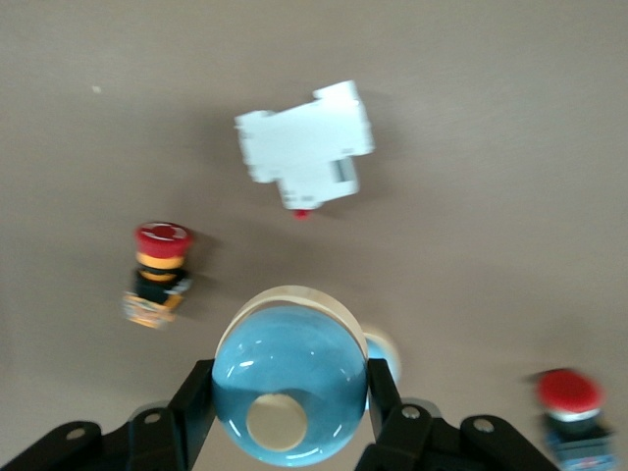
(1) Need depth of the blue dome-shaped bell at [291, 382] from the camera. Reply in plain English.
Solution: The depth is 12.1 centimeters.
(2) distance from camera to point [5, 150]? Reply in plain English.
Solution: Roughly 30.2 centimeters from the viewpoint.
(3) Not the pixel distance, the real one: how far is point [322, 156] from the blue dome-shaped bell at [291, 382]? Reply in plain English.
Solution: My estimate is 15.3 centimeters.
(4) Is point [246, 55] more remote from the camera than point [21, 319]? True or false?
Solution: False.
(5) What distance is point [322, 156] from the camera at? Reply in plain English.
Solution: It's about 23.9 centimeters away.
(6) Quick one: depth of point [421, 153]? Reply in plain English.
Solution: Approximately 26.3 centimeters.
(7) Determine the distance from point [21, 319] to point [421, 153]. Reply in plain English.
Solution: I get 37.9 centimeters.
